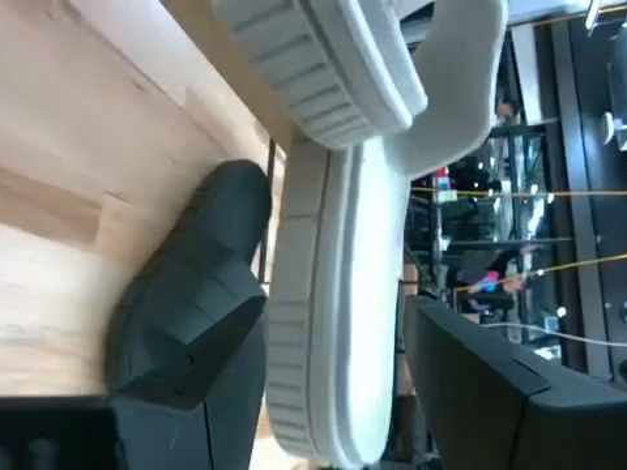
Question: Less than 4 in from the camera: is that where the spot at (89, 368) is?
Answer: no

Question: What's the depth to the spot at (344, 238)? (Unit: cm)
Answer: 12.8

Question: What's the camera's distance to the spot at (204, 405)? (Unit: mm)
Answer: 56

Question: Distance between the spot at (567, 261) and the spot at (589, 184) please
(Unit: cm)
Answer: 79.8

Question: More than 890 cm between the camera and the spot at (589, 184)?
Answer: no

